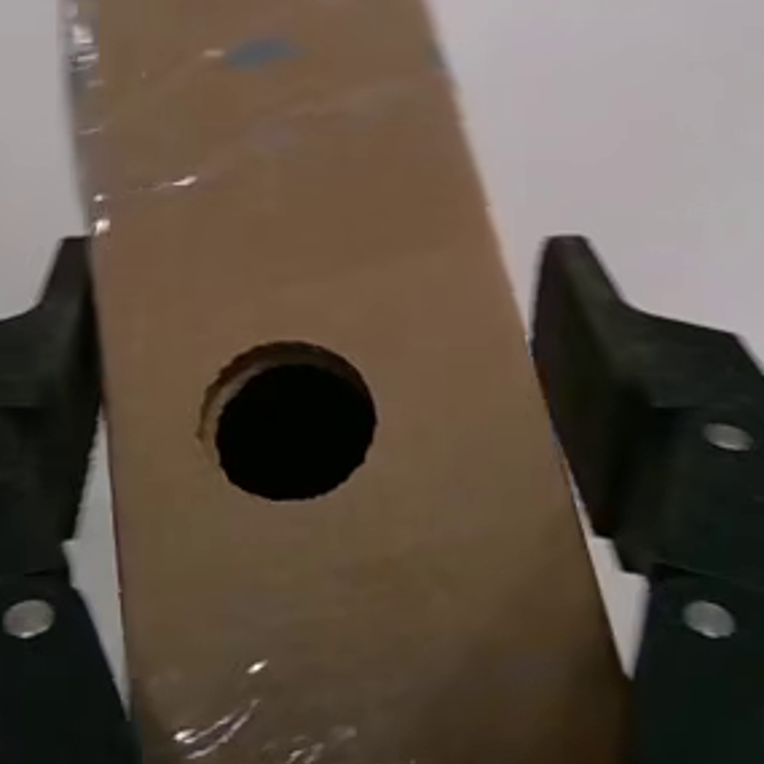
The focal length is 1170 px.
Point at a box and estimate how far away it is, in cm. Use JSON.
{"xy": [309, 331], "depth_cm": 13.9}
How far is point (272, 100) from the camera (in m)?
0.155
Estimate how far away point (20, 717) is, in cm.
8.3
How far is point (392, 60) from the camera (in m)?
0.157
